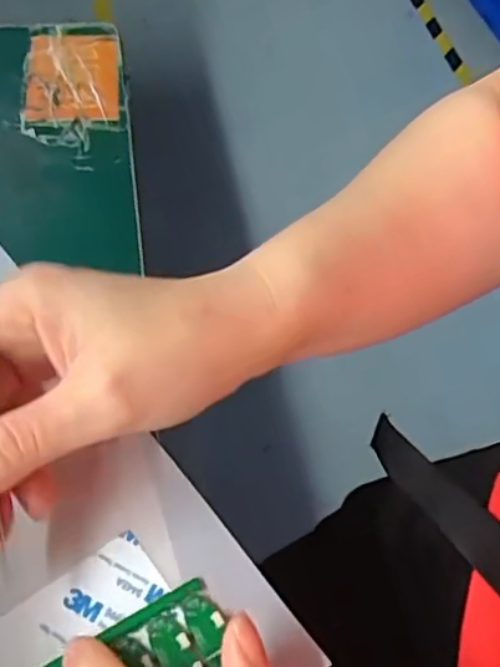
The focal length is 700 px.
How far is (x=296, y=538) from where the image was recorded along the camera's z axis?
0.471 meters

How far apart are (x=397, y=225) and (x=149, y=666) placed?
7.26 inches

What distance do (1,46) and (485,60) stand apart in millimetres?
1764

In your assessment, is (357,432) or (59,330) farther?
(357,432)

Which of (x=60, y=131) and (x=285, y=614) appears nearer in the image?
(x=285, y=614)

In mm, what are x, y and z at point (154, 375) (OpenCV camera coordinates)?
(-29, 13, 213)

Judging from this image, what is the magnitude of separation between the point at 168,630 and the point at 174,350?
0.301ft

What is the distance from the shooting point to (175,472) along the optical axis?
26.0cm

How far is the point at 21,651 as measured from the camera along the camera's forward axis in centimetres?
22.3

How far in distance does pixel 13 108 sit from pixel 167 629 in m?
0.299

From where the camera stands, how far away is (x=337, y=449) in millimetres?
492

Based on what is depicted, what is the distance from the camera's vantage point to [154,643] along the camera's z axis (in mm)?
227

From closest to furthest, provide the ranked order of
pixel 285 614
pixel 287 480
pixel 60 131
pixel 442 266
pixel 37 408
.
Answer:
pixel 37 408 < pixel 285 614 < pixel 442 266 < pixel 60 131 < pixel 287 480

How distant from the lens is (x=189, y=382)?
0.221m

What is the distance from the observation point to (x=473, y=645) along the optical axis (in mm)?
335

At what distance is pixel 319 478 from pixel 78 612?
27.5cm

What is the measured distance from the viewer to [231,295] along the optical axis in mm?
238

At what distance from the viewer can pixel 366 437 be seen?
496mm

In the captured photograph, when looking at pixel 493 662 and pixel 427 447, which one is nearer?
pixel 493 662

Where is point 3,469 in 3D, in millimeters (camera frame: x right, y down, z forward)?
(-72, 40, 202)

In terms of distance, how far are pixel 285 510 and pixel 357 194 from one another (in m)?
0.251

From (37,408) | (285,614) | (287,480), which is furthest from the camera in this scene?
(287,480)

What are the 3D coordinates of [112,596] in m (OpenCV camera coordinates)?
(-0.046, 0.088, 0.235)
